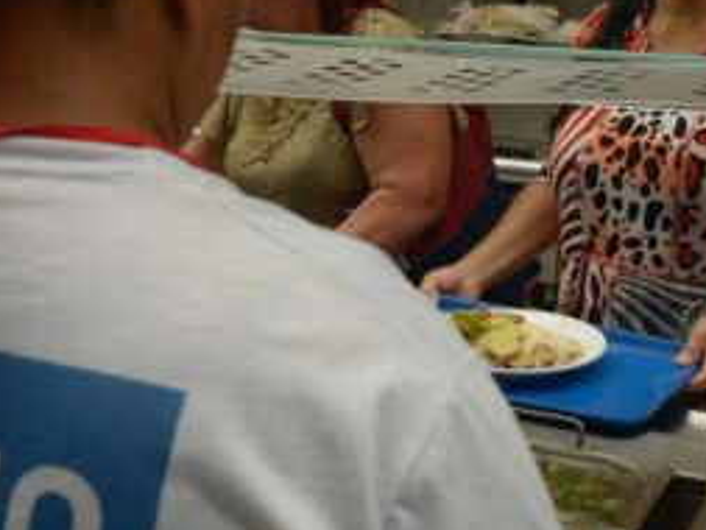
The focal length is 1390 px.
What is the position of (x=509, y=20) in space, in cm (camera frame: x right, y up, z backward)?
(47, 74, -418)

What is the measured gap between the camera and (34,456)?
0.59 metres

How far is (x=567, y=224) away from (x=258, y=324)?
4.30ft

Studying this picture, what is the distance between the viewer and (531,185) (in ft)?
6.35

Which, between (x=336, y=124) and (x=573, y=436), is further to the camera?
(x=336, y=124)

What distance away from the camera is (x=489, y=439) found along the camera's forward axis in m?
0.59

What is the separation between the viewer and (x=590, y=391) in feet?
4.89

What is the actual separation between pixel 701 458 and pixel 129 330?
928 millimetres

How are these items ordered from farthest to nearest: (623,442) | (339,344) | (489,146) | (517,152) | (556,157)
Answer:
(517,152)
(489,146)
(556,157)
(623,442)
(339,344)

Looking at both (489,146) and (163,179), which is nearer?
(163,179)

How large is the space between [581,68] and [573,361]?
440 mm

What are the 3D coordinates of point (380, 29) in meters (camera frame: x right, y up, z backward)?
(0.04, 0.33, -1.96)

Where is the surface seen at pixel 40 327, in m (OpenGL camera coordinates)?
(-0.13, -0.03, -0.59)

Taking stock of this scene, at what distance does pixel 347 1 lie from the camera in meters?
1.97

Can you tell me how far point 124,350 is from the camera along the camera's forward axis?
57 centimetres

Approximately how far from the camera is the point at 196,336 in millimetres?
569

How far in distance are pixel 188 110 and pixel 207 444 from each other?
19cm

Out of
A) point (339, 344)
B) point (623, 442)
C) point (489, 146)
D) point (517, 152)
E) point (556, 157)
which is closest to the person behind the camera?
point (339, 344)

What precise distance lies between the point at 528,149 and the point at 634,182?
7.19 feet

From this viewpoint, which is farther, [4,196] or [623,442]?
[623,442]

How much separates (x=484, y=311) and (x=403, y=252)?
13.9 inches

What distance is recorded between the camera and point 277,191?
79.5 inches

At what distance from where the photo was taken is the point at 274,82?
3.83 ft
